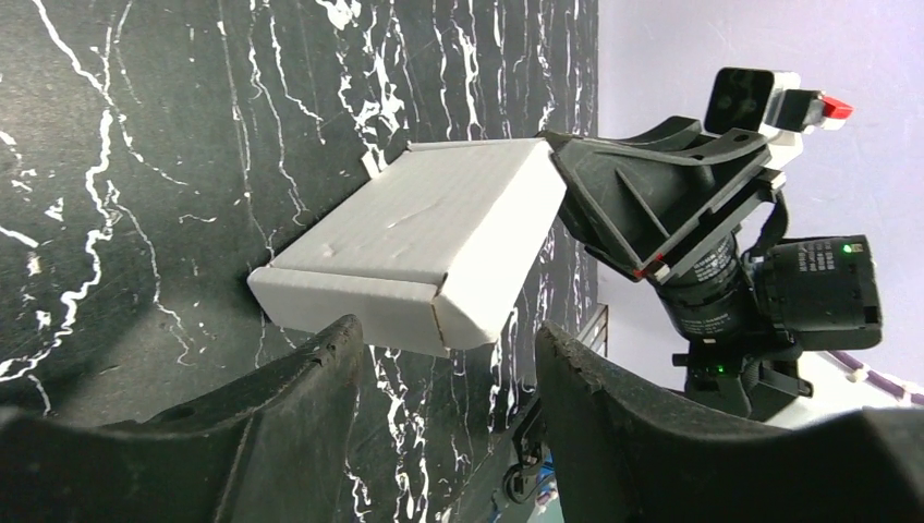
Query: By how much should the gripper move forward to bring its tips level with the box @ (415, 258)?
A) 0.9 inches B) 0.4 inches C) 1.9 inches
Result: A
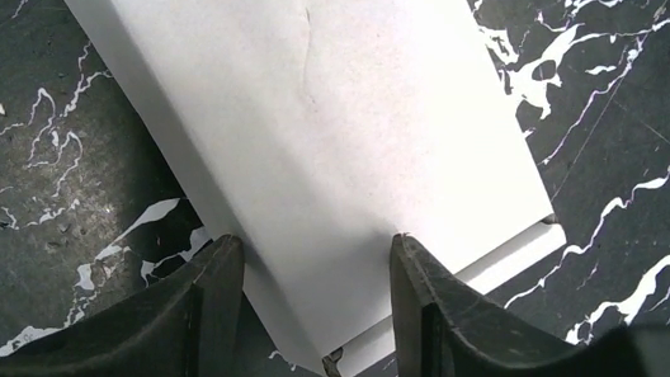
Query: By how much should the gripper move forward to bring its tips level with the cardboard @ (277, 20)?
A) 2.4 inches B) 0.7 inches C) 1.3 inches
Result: C
